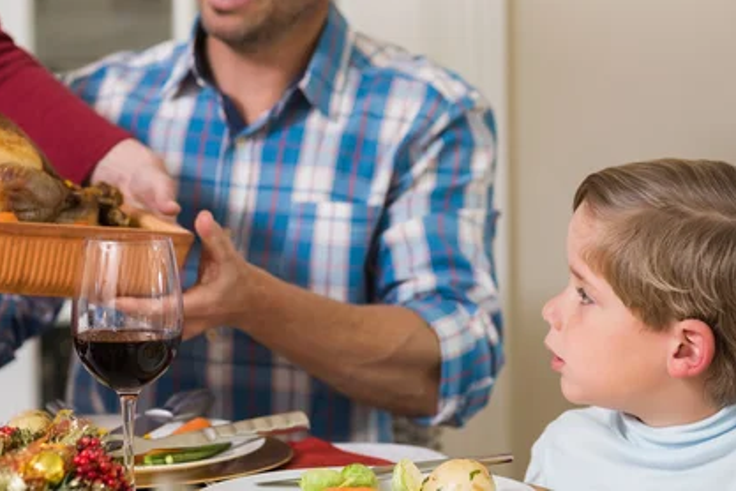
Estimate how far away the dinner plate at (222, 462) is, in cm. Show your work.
Edges: (135, 459), (305, 429)
Real span ≈ 10.8 cm
Span in pixels = sqrt((305 - 135)^2 + (459 - 429)^2) = 173 px
Focal length ≈ 2310 px
Distance from the camera = focal length * real span / span in pixels = 2310 * 10.8 / 173 = 144.2 cm
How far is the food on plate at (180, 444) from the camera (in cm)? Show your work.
Edges: (134, 446), (238, 436)
Real span ≈ 6.5 cm
Span in pixels = sqrt((238 - 134)^2 + (446 - 436)^2) = 104 px
Distance from the camera = focal length * real span / span in pixels = 2310 * 6.5 / 104 = 144.4 cm
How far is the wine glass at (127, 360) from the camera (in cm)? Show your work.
Edges: (134, 241), (134, 490)
Real span ≈ 14.6 cm
Span in pixels = 490 - 241 = 249 px
Distance from the camera = focal length * real span / span in pixels = 2310 * 14.6 / 249 = 135.4 cm
